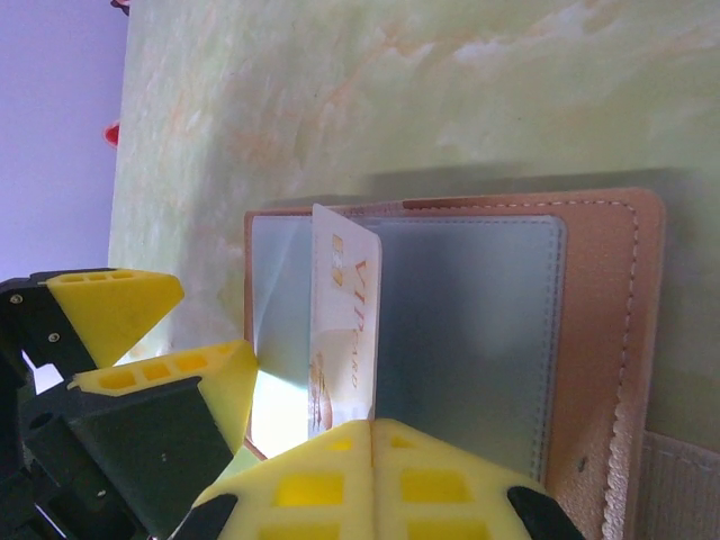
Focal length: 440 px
Tell me the distance between the camera and the spot at (115, 379). Answer in centimetres. No need to be exact. Number only.
14

Which one's nearer, the spot at (65, 28) or the spot at (213, 353)?
spot at (213, 353)

What's the straight distance from the spot at (640, 18) over to the spot at (115, 379), in centimetres? No need to be exact. Number only.
17

